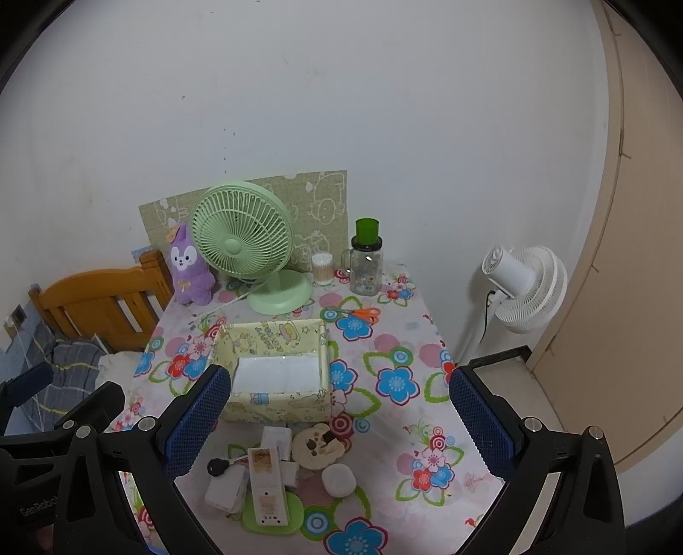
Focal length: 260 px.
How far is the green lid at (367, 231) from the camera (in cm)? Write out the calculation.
Real size ≈ 6.3 cm
Endpoints: (367, 217), (367, 245)
Apparent size = 245 - 217 = 28 px
Distance from the camera = focal length · real size / apparent size = 260 · 6.3 / 28 = 58.5 cm
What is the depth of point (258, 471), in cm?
29.3
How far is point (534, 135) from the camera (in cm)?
54.7
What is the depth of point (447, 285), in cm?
87.2
